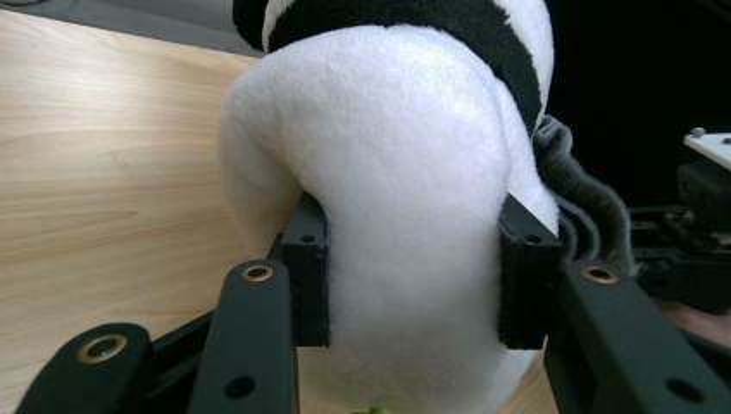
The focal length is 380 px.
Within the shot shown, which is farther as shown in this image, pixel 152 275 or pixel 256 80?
pixel 152 275

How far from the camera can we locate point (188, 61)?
0.338 m

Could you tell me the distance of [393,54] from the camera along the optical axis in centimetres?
8.3

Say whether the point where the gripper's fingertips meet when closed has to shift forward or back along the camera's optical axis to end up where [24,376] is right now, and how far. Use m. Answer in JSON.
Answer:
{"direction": "forward", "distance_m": 0.037}

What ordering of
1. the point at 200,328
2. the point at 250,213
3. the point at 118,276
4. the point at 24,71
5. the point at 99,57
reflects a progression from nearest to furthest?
the point at 200,328
the point at 250,213
the point at 118,276
the point at 24,71
the point at 99,57

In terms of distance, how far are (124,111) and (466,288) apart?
27.5 centimetres

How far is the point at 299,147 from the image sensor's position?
0.289ft

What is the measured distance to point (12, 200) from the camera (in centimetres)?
18.7

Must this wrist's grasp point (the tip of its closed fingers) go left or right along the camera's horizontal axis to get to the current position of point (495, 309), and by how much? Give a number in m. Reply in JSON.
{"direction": "right", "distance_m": 0.020}

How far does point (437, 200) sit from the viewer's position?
0.081 meters

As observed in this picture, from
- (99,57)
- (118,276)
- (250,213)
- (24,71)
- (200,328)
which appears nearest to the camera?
(200,328)

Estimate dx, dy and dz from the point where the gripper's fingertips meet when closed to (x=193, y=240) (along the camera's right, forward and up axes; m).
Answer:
(-0.114, 0.115, -0.018)

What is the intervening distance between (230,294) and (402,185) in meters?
0.041

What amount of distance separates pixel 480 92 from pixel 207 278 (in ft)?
0.619

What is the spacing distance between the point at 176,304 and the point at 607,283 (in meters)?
0.197

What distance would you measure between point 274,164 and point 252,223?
28mm

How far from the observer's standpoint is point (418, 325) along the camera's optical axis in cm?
8.5

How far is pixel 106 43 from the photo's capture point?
294mm

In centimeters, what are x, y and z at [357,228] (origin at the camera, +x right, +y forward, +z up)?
(-0.2, 8.5, -0.5)

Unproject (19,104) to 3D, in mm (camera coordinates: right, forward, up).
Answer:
(-207, 223, 62)

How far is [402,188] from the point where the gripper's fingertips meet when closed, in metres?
0.031

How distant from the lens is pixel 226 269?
22.6cm

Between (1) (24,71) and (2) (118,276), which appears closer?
(2) (118,276)

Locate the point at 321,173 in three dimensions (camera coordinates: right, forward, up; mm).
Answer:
(-10, 86, 8)

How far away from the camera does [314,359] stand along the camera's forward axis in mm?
92

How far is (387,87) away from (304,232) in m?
0.036
